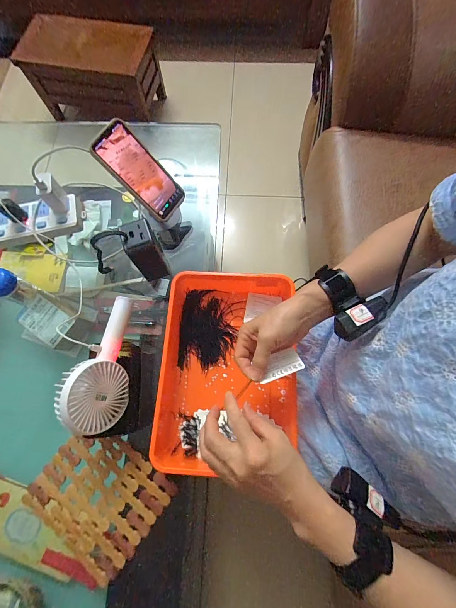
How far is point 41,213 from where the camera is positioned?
1.922 feet

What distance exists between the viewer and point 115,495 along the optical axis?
442 millimetres

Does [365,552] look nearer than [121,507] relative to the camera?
Yes

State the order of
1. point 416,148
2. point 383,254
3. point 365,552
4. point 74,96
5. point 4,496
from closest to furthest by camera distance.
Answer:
point 365,552 → point 383,254 → point 4,496 → point 416,148 → point 74,96

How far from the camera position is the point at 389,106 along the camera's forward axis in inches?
28.81

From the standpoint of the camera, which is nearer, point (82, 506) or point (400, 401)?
point (400, 401)

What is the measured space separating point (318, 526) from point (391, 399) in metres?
0.145

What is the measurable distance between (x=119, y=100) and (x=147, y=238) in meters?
1.388

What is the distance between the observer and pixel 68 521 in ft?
1.413

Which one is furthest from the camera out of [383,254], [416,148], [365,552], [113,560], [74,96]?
[74,96]

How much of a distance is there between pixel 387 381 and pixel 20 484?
753 mm

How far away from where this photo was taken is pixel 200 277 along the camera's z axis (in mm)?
485

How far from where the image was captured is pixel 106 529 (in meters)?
0.425

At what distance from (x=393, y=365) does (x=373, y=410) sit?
0.065 m

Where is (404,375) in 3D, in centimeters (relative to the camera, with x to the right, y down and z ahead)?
(17.6, 7.1, 27.4)

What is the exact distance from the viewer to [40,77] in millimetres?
1257

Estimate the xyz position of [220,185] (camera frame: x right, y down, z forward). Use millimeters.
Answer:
(-31, -515, 1194)

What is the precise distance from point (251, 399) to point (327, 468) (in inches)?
6.04

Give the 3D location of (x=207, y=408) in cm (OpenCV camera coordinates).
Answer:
(-3.5, 17.9, 46.9)

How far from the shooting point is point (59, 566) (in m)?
0.540

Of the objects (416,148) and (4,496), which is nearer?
(4,496)

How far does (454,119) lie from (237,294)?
2.639 ft

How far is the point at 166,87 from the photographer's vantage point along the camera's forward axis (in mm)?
1579
